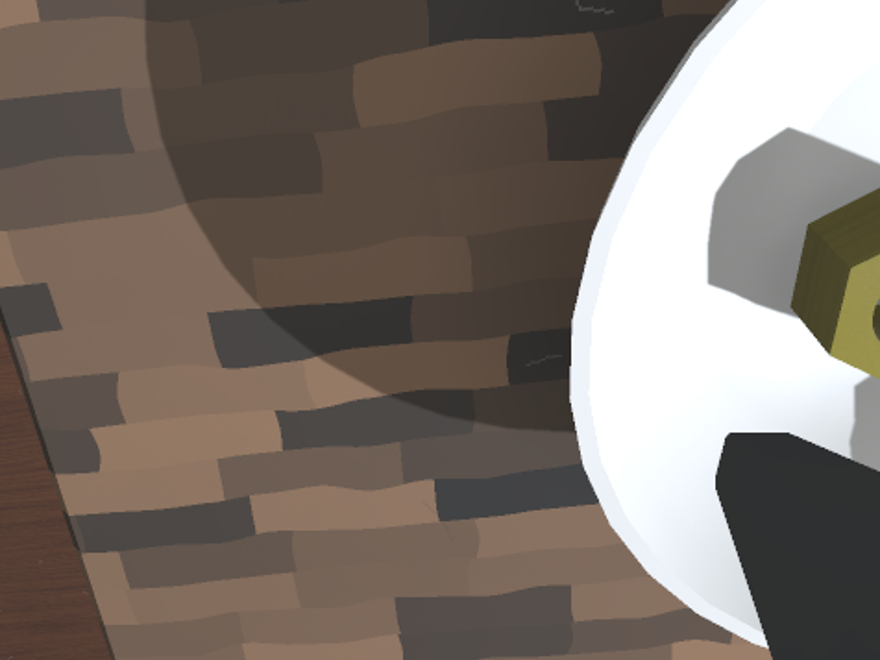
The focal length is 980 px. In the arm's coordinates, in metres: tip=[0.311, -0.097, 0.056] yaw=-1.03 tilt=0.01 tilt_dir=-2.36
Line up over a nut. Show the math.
Nut: pixel (867, 261)
Going straight down, the gripper lands at: (305, 177)
Offset right in the image ≈ 0.098 m
Offset up in the image ≈ -0.006 m
Image right, in the arm's axes = (cos(yaw), sin(yaw)) = (cos(-1.03), sin(-1.03)) = (0.515, -0.857)
Image up, in the arm's axes = (-sin(yaw), cos(yaw)) = (0.857, 0.515)
Move = offset right × image right + offset up × image up = 0.098 × (0.515, -0.857) + (-0.006) × (0.857, 0.515) = (0.045, -0.087) m
New position = tip + move = (0.311, -0.097) + (0.045, -0.087) = (0.356, -0.184) m
Length of the move = √(0.045² + (-0.087)²) = 0.098 m
Lined up before the move (within 0.02 m)? 0.098 ≥ 0.02, so no
